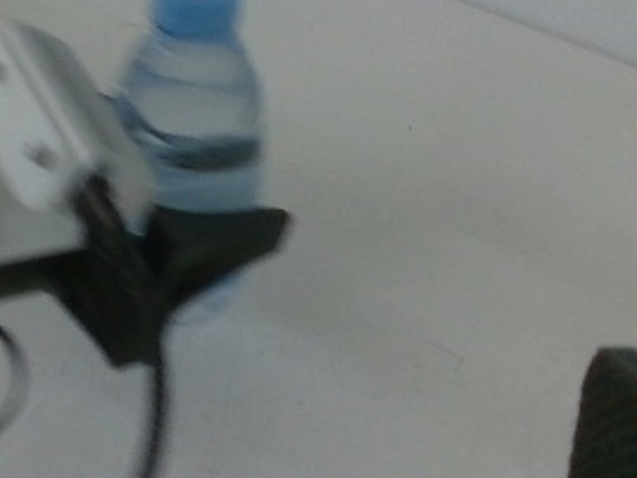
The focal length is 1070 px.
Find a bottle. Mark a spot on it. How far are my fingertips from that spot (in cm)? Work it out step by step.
Where the fingertips would meet: at (238, 438), depth: about 11.9 cm
Bottle: at (191, 86), depth: about 37.1 cm
Ahead = object depth - fingertip depth = 37.1 - 11.9 = 25.2 cm
Right of the fingertips: about -0.1 cm
Down from the fingertips: about -5.3 cm
Total distance = sqrt(ahead^2 + right^2 + down^2) = sqrt(25.2^2 + (-0.1)^2 + (-5.3)^2) = 25.8 cm
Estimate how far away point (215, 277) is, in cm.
40.4
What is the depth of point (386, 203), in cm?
53.4
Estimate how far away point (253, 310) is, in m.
0.496
